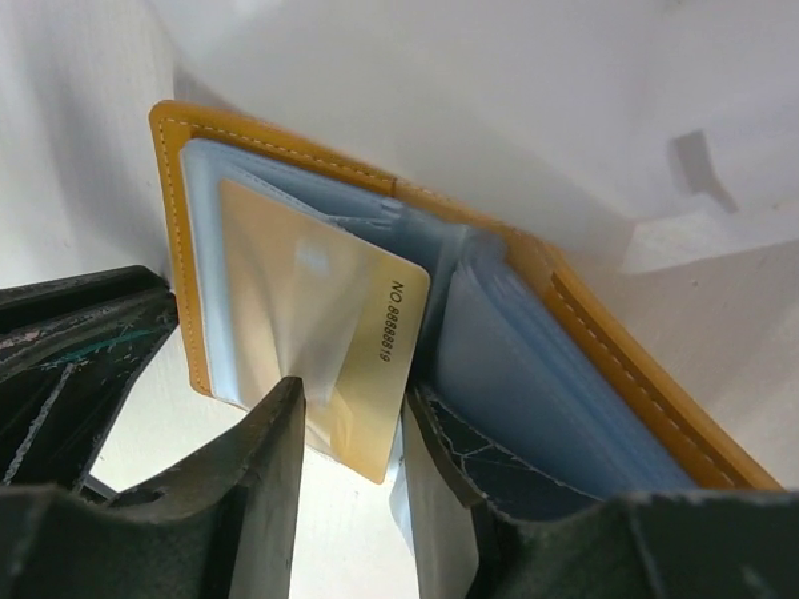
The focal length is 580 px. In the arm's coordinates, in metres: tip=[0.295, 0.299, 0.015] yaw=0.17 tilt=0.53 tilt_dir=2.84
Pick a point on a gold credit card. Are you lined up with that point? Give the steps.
Gold credit card: at (326, 298)
Where the gripper would land: (351, 386)
Error right in the image ≈ -0.004 m
Error up in the image ≈ 0.027 m
Image right, in the arm's axes = (cos(yaw), sin(yaw)) = (cos(0.17), sin(0.17)) = (0.986, 0.169)
Image up, in the arm's axes = (-sin(yaw), cos(yaw)) = (-0.169, 0.986)
Move = error right × image right + error up × image up = -0.004 × (0.986, 0.169) + 0.027 × (-0.169, 0.986) = (-0.009, 0.026) m
Goal = tip + move = (0.295, 0.299) + (-0.009, 0.026) = (0.286, 0.325) m
Distance to move = √((-0.009)² + 0.026²) = 0.028 m
Lined up (within 0.02 m)? 0.028 ≥ 0.02, so no
